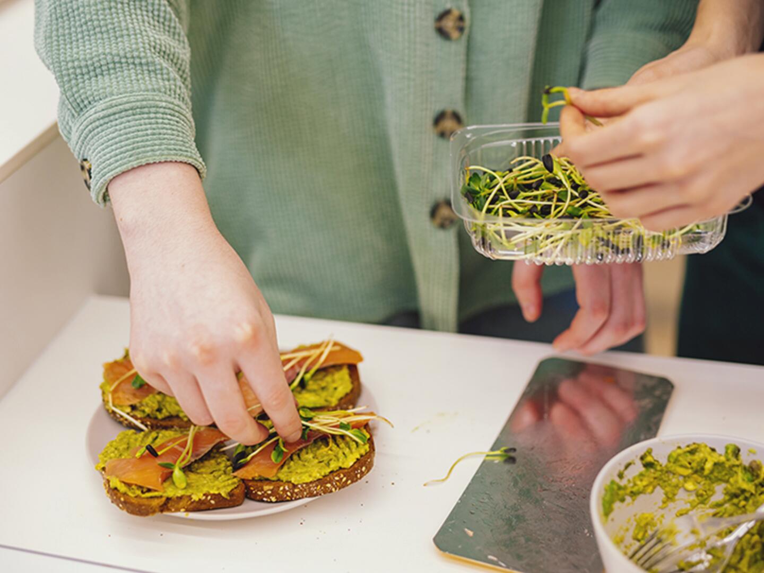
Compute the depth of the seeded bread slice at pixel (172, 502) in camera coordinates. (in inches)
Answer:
About 33.8 in
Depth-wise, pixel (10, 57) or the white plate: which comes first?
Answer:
The white plate
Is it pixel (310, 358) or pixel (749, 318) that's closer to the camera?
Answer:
Pixel (310, 358)
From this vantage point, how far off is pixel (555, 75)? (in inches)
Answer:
About 44.5 in
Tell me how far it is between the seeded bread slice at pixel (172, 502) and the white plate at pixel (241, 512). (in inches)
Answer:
About 1.9 in
